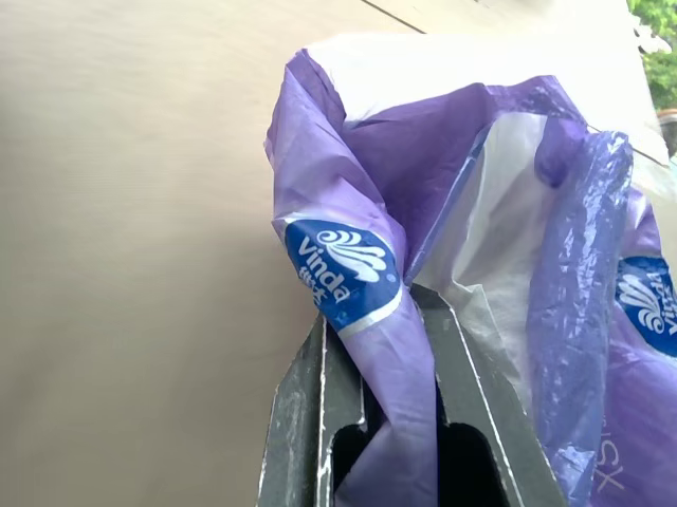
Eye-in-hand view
**Question:** Work out how far point column 58, row 112 is from the camera's viewpoint. Use centimeters. No need to be exact. Reply in plain English.
**Answer:** 13 centimetres from the camera.

**Question:** Depth-wise, how much farther is point column 529, row 152 than point column 472, row 454? Use centimeters. No need to be exact. Reply in plain English.
**Answer:** Roughly 5 centimetres.

**Question:** For this image, determine the depth of point column 20, row 398. Use centimeters. No need to be exact. Reply in plain English.
**Answer:** It's 10 centimetres away.

**Question:** Depth estimate for point column 285, row 433, please. Use centimeters. No need to be exact. Reply in plain English.
**Answer:** It's 6 centimetres away.

**Question:** Checking: how far is point column 332, row 163 from my camera right now? Use centimeters. No need to be exact. Reply in plain English.
**Answer:** 8 centimetres or so.

